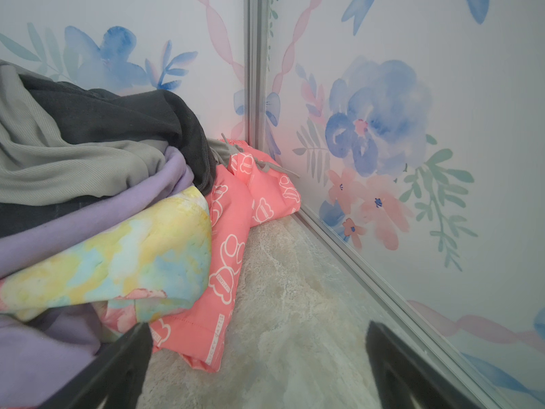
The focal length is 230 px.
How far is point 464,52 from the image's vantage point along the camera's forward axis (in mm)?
209

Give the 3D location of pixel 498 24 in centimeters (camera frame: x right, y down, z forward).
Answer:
(17.4, -13.0, 18.8)

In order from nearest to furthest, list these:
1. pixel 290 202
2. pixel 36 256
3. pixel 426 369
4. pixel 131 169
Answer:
pixel 426 369
pixel 36 256
pixel 131 169
pixel 290 202

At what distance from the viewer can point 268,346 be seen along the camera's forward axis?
22.9cm

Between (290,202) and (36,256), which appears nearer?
(36,256)

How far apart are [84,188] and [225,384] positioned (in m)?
0.192

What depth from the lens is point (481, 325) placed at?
10.17 inches

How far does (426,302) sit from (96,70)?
0.585 m

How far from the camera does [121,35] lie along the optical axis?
354 mm

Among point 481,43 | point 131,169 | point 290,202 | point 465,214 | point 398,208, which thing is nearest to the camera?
point 131,169

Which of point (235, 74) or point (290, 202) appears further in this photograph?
point (235, 74)

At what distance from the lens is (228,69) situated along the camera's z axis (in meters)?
0.468

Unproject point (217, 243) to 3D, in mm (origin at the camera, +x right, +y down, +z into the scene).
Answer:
(-61, 40, 247)

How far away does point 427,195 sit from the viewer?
0.885 ft

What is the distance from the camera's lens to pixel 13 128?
14.7 cm

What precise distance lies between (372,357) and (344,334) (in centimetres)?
16.8

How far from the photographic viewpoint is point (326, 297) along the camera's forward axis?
0.902 feet

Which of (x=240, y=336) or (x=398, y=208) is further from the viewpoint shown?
(x=398, y=208)

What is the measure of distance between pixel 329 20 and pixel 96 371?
398mm

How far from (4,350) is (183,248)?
0.400 feet

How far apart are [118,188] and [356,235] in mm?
338

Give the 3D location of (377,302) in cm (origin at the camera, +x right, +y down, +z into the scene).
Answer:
(12.2, 10.8, 27.8)

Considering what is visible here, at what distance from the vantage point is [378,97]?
28.7 centimetres
